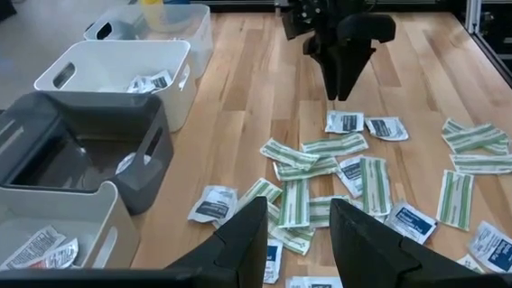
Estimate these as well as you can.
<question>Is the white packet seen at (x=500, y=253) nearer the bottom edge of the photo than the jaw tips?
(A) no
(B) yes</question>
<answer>B</answer>
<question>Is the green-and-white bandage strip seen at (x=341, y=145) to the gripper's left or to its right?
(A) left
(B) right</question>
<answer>B</answer>
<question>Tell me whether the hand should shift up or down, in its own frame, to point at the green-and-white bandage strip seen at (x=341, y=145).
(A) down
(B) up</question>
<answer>A</answer>
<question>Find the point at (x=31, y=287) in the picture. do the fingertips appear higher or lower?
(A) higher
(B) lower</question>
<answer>A</answer>
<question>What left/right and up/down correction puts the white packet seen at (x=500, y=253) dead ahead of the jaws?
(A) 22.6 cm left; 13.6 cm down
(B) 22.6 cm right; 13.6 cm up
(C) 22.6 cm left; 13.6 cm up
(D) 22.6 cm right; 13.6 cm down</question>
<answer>D</answer>
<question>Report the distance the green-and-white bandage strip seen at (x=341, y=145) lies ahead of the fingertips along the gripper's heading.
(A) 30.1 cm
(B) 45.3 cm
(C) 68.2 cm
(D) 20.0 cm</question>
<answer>A</answer>
